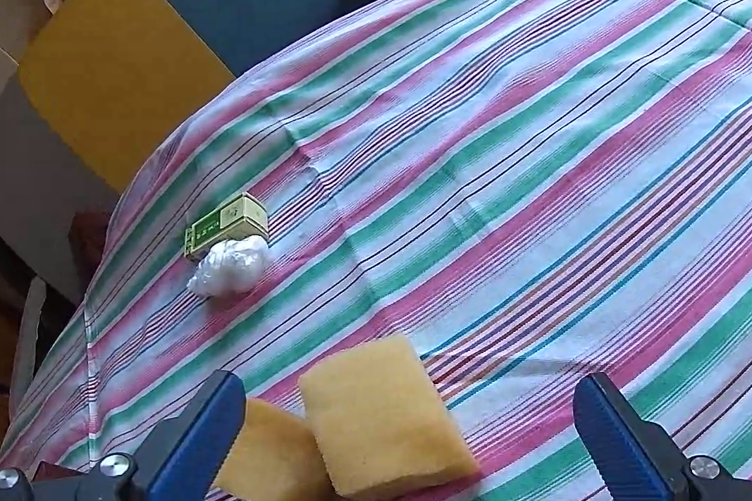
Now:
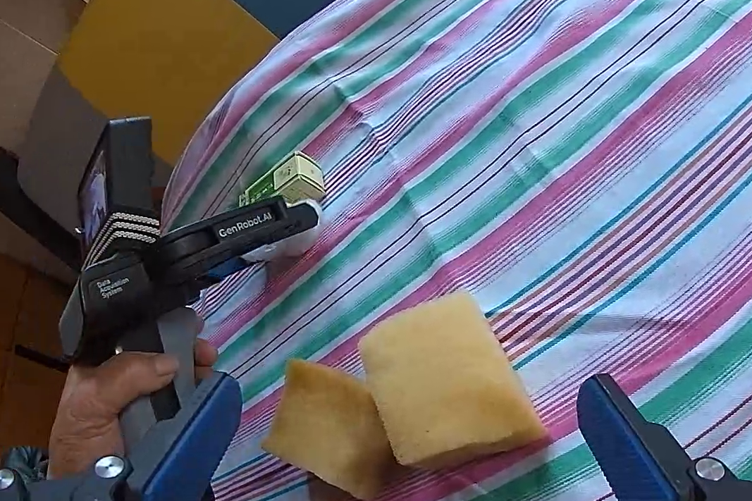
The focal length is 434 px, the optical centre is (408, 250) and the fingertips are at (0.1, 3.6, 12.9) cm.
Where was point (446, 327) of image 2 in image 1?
[384, 367]
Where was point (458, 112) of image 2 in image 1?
[402, 162]
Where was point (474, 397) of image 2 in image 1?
[412, 433]
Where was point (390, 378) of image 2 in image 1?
[329, 413]
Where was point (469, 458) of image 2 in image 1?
[405, 491]
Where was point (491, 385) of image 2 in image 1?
[427, 422]
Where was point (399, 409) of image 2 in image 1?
[338, 443]
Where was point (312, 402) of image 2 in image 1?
[252, 436]
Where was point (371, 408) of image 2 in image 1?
[310, 442]
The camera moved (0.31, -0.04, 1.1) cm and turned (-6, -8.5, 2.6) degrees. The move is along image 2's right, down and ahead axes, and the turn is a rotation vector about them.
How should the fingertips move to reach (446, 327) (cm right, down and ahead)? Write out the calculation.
Same point in image 1: (384, 367)
Lens distortion: small
With the camera's turn undone = (384, 367) rotated by (6, 8.5, -2.6) degrees = (453, 319)
Disparity in y = 319 - 327 = -8 px, too small to triangulate
Depth ≈ 17.9 cm
Right of the camera = (x - centre x) × depth / focal length = (446 - 408) × 17.9 / 434 = 1.6 cm
Down from the camera = (y - centre y) × depth / focal length = (327 - 250) × 17.9 / 434 = 3.2 cm
Offset = (right, down, depth) - fingertips = (1.6, 3.2, 17.9) - (0.1, 3.6, 12.9) = (1.5, -0.4, 5.0) cm
Between the fingers? no
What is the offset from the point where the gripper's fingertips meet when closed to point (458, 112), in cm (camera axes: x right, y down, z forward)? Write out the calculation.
Same point in image 1: (402, 162)
Lens distortion: small
With the camera's turn undone = (402, 162) rotated by (6, 8.5, -2.6) degrees = (462, 111)
Disparity in x = 462 - 458 = 4 px, too small to triangulate
Depth ≈ 27.7 cm
Right of the camera ≈ 3.3 cm
Down from the camera ≈ -9.2 cm
Offset = (right, down, depth) - fingertips = (3.3, -9.2, 27.7) - (0.1, 3.6, 12.9) = (3.2, -12.8, 14.8) cm
Between the fingers? no
